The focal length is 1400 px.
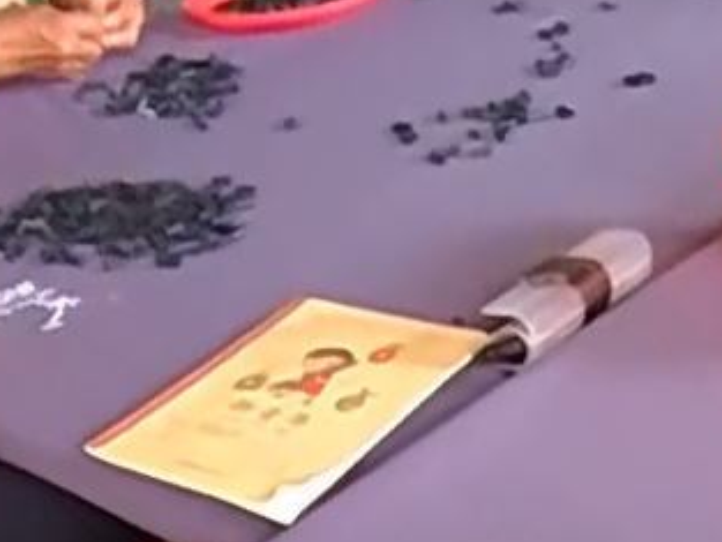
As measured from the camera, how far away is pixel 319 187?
118.6 cm

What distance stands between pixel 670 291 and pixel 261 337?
0.864 feet

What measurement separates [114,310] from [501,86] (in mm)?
503

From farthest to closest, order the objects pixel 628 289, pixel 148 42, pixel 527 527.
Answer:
1. pixel 148 42
2. pixel 628 289
3. pixel 527 527

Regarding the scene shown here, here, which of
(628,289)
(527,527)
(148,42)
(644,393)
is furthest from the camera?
(148,42)

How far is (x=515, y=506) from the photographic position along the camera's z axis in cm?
69.2

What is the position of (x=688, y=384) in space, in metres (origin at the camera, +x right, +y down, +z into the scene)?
(0.184, 0.064, 0.799)

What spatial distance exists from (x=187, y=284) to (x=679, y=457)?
1.449 feet

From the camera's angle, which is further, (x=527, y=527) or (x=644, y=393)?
(x=644, y=393)

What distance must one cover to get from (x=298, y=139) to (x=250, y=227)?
20.7cm

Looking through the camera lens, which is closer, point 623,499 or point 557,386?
point 623,499

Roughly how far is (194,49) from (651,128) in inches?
22.83

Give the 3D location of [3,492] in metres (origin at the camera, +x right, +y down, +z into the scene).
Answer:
(-0.257, 0.158, 0.988)

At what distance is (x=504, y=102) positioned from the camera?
1319mm

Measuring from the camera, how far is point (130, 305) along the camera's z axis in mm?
1025

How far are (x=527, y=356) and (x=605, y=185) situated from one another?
33.9cm

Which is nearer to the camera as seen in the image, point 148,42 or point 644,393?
point 644,393

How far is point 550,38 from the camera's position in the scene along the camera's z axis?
4.909ft

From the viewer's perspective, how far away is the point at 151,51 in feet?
5.205

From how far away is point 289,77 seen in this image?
1467mm

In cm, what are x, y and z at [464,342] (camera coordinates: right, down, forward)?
(6.5, 4.5, 88.3)

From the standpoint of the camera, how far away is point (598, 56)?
1.431 metres

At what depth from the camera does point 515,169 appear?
1.189m
